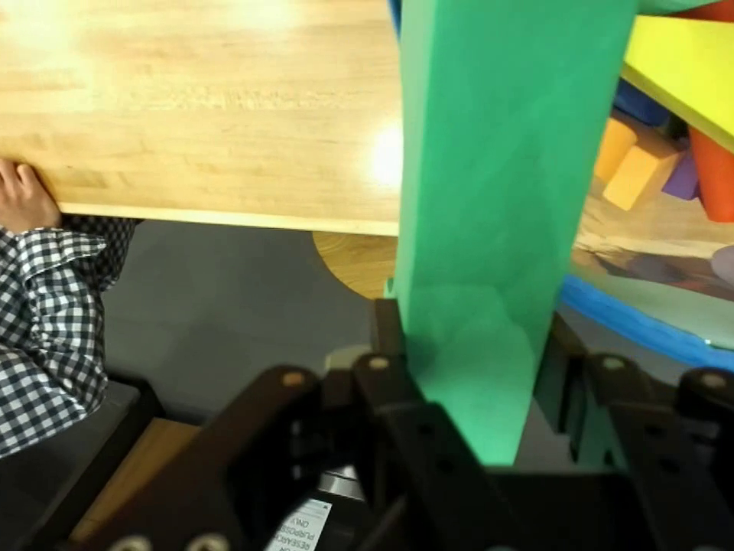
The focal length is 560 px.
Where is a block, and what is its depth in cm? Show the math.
Location: (645, 169)
Opposite edges: (615, 204), (651, 127)
Size in pixels = √((651 - 615)² + (204 - 127)²) = 85 px
True size ≈ 5.1 cm
Distance from the camera = focal length × true size / size in pixels = 560 × 5.1 / 85 = 33.6 cm
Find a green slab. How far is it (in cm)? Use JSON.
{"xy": [509, 62], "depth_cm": 10.4}
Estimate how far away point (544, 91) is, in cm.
10.7
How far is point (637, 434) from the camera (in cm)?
9.5
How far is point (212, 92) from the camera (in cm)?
57.5
